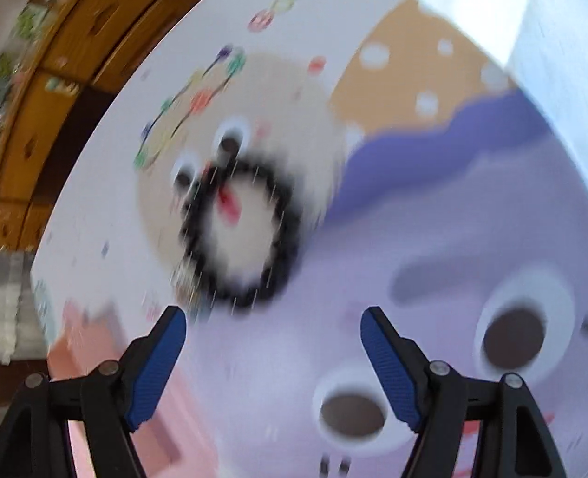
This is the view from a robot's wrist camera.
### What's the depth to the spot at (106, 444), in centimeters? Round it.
4 centimeters

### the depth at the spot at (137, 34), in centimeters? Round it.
46 centimeters

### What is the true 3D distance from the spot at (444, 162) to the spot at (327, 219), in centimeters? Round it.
7 centimeters

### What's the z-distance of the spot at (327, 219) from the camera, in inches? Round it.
6 inches

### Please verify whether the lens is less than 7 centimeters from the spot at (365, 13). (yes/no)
No

